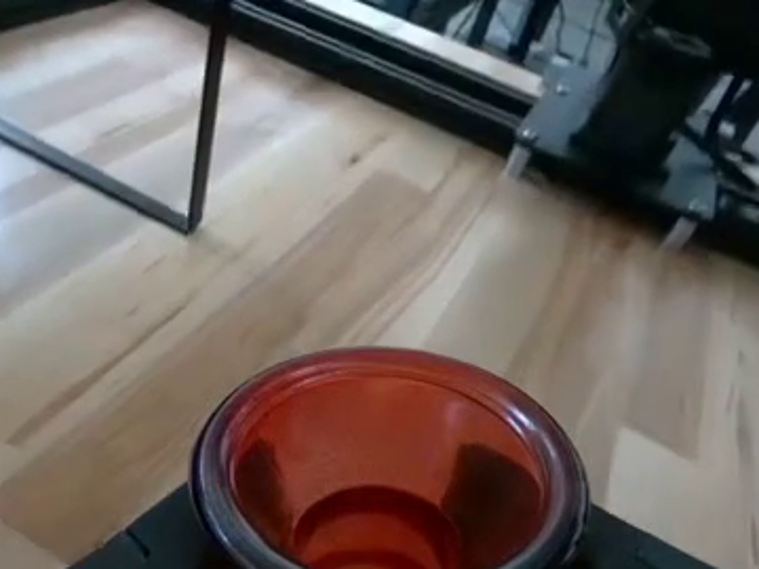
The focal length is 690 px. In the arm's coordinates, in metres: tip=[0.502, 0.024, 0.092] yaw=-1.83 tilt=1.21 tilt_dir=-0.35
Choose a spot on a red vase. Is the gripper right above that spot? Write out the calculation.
Red vase: pixel (393, 483)
Going straight down, the gripper lands at: (373, 479)
Error right in the picture ≈ -0.002 m
Error up in the picture ≈ -0.009 m
Picture right, in the arm's axes = (cos(yaw), sin(yaw)) = (cos(-1.83), sin(-1.83)) = (-0.256, -0.967)
Picture up, in the arm's axes = (-sin(yaw), cos(yaw)) = (0.967, -0.256)
Move = error right × picture right + error up × picture up = -0.002 × (-0.256, -0.967) + (-0.009) × (0.967, -0.256) = (-0.008, 0.004) m
Goal = tip + move = (0.502, 0.024) + (-0.008, 0.004) = (0.494, 0.028) m
Length of the move = √((-0.008)² + 0.004²) = 0.009 m
Lined up (within 0.02 m)? 0.009 < 0.02, so yes
